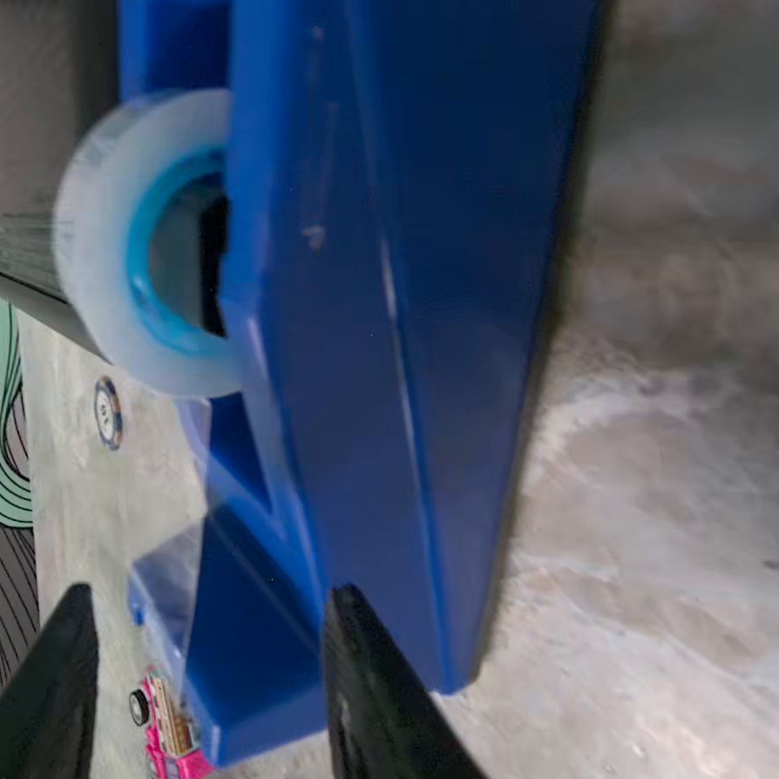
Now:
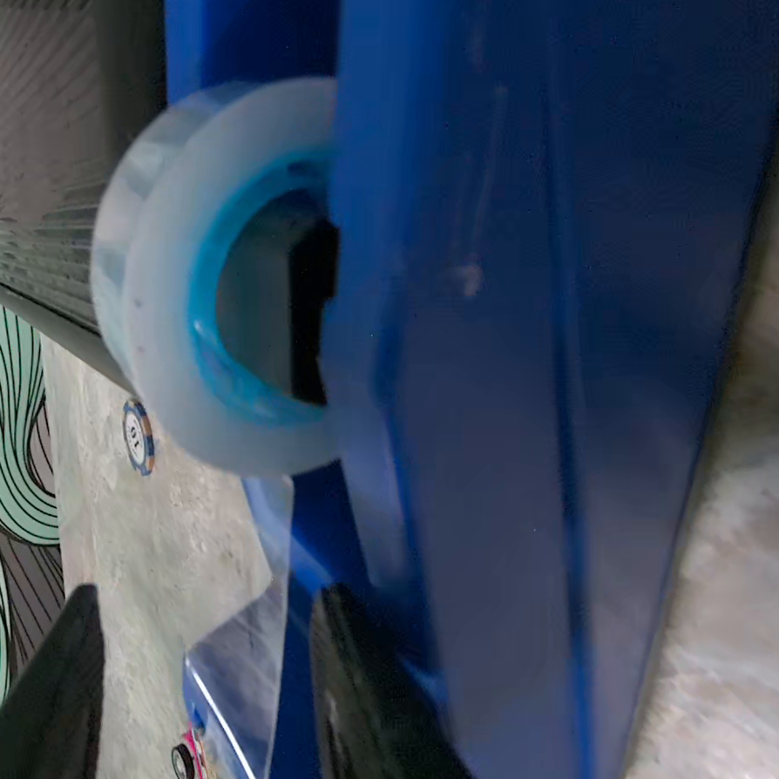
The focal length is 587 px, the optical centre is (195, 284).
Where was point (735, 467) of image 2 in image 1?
[556, 403]
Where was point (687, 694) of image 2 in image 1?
[526, 588]
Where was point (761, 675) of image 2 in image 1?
[572, 566]
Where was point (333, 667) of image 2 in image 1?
on the gripper
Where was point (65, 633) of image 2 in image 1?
on the gripper
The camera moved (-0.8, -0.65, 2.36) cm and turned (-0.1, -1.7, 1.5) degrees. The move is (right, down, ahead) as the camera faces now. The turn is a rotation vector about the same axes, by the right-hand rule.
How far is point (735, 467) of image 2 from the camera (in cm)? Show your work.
Match in image 1: (556, 403)
Lens distortion: small, but non-square pixels can throw off triangulation
Depth by eye ≈ 9.0 cm
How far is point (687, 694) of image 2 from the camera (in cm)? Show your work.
Match in image 1: (526, 588)
Lens distortion: small, but non-square pixels can throw off triangulation
Depth by eye ≈ 9.9 cm
